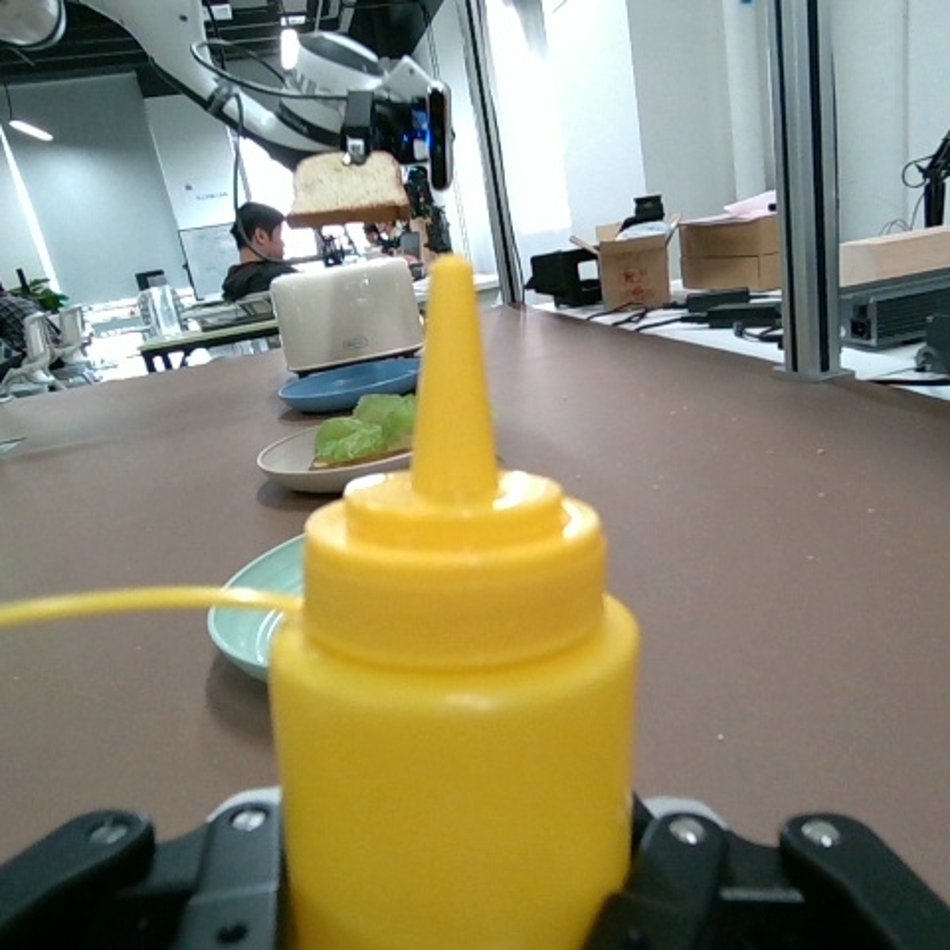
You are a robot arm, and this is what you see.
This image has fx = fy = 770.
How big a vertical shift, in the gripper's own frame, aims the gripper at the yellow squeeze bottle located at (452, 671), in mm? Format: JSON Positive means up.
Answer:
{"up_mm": 46}
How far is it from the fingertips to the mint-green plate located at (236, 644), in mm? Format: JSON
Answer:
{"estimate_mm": 231}
